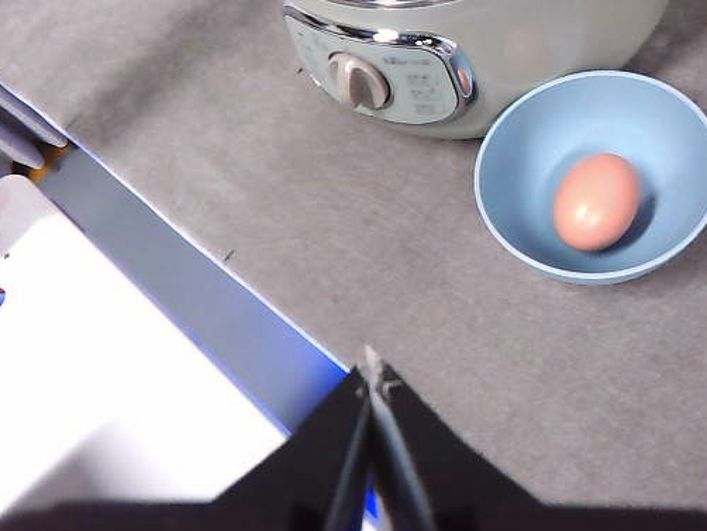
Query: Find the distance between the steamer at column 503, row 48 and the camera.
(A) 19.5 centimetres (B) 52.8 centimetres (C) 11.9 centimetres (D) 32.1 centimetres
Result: D
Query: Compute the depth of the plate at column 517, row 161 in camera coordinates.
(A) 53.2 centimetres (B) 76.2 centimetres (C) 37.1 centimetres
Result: C
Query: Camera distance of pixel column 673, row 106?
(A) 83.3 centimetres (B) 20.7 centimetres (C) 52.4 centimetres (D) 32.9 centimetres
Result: D
